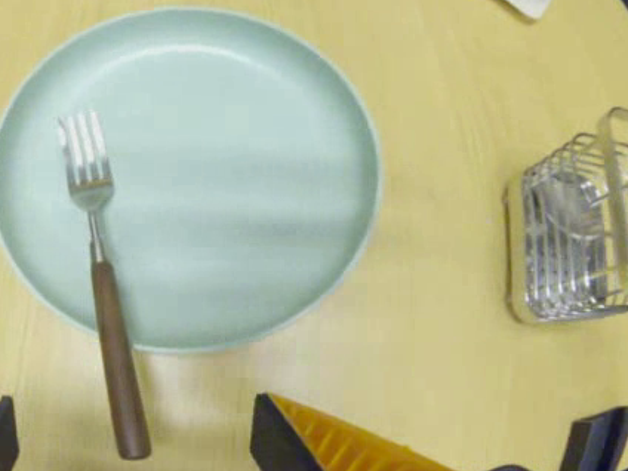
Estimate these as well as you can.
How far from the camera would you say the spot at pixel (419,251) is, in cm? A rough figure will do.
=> 27 centimeters.
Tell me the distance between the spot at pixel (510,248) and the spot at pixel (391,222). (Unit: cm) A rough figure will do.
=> 9 centimeters.
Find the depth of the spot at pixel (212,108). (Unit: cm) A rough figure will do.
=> 26 centimeters.
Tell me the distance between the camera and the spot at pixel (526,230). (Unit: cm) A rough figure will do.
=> 27 centimeters.
